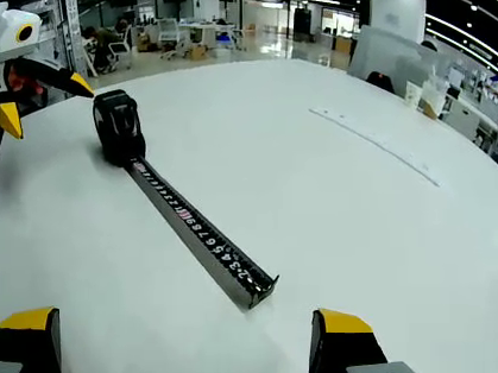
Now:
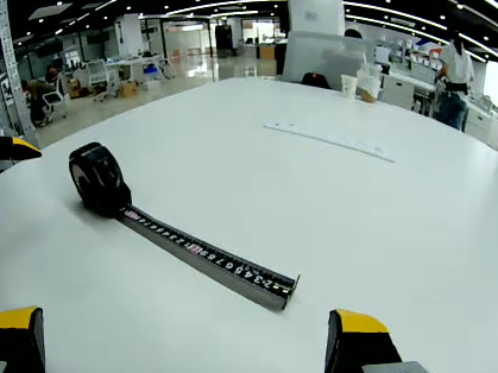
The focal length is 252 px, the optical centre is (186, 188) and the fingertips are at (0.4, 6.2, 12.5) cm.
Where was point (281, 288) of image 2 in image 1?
[254, 283]
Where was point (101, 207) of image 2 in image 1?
[111, 153]
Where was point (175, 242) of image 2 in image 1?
[168, 203]
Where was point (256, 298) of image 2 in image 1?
[226, 287]
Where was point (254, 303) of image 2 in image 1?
[223, 292]
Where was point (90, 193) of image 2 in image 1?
[106, 137]
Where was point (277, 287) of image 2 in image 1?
[251, 282]
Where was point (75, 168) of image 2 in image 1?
[96, 111]
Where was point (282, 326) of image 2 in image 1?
[245, 325]
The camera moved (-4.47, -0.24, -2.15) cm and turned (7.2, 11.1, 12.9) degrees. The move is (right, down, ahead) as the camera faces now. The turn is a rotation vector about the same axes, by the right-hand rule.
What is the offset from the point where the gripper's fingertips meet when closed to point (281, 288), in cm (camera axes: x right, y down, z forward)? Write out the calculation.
Match in image 1: (254, 283)
Lens distortion: too large to triangulate
Depth by eye ≈ 18.4 cm
Right of the camera ≈ 7.7 cm
Down from the camera ≈ 8.1 cm
Offset = (right, down, depth) − fingertips = (7.7, 8.1, 18.4) − (0.4, 6.2, 12.5) = (7.3, 1.9, 5.9) cm
Between the fingers? no
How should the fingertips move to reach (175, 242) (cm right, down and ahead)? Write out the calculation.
Match in image 1: (168, 203)
Lens distortion: small
Corrected for the turn = (168, 203) rotated by (-7.2, -11.1, -12.9) degrees = (125, 246)
Shift in x = 125 − 175 = -50 px
Pixels from centre = 125 − 186 = -61 px
Depth = (focal length × move right − pixels from centre × move ahead) / shift = (252 × (-4.47) − (-61) × (-2.15)) / (-50) = (-1126.44 − 131.15) / (-50) = -1257.59 / (-50) = 25.2 cm
Right of the camera = (x − centre x) × depth / focal length = (175 − 186) × 25.2 / 252 = -1.1 cm
Down from the camera = (y − centre y) × depth / focal length = (242 − 188) × 25.2 / 252 = 5.4 cm
Offset = (right, down, depth) − fingertips = (-1.1, 5.4, 25.2) − (0.4, 6.2, 12.5) = (-1.5, -0.8, 12.7) cm
Between the fingers? no
